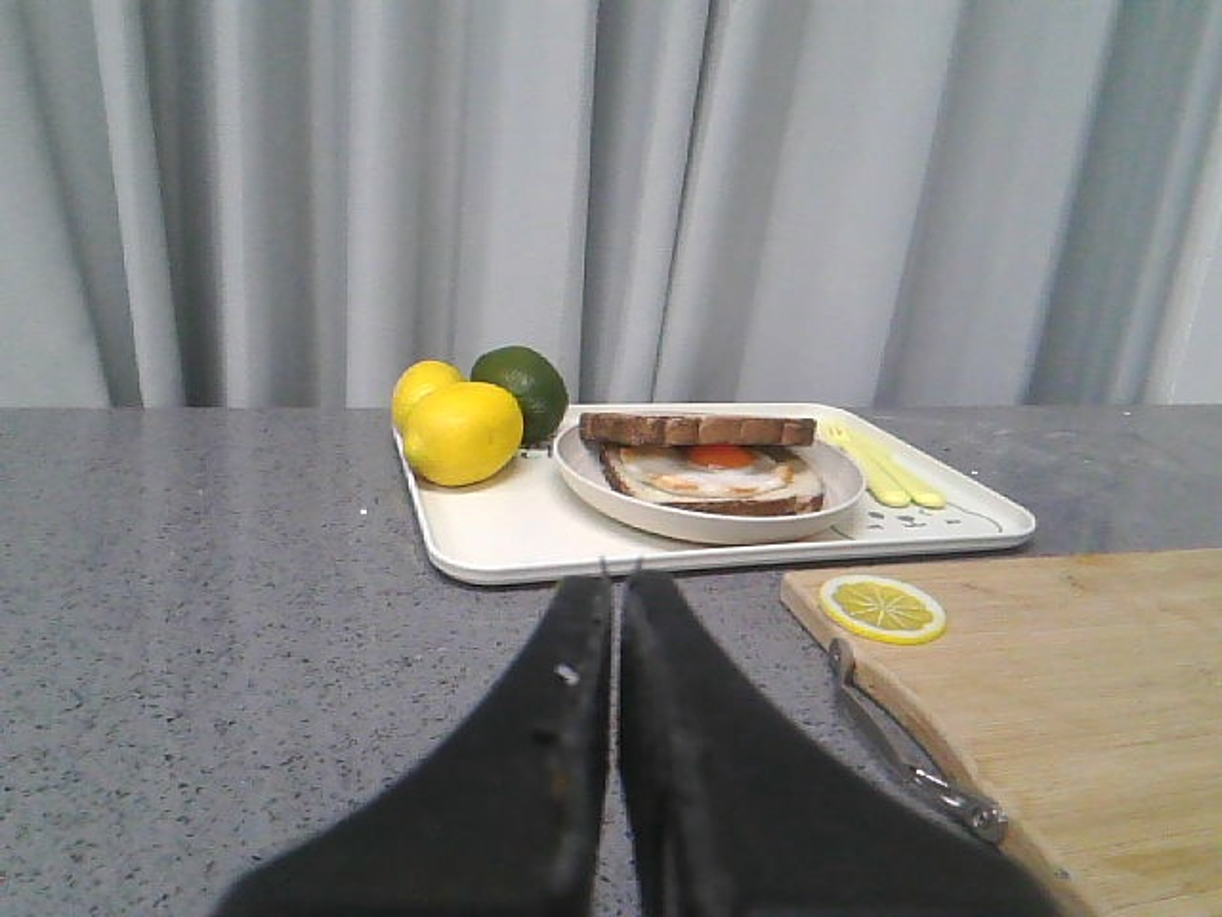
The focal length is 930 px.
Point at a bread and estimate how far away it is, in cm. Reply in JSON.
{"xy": [600, 428], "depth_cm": 60.3}
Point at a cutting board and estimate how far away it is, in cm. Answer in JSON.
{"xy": [1066, 692], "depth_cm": 40.1}
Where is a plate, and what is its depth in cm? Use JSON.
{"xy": [575, 476], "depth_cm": 55.2}
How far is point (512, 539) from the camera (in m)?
0.524
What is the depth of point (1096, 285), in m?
0.929
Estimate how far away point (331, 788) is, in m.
0.325
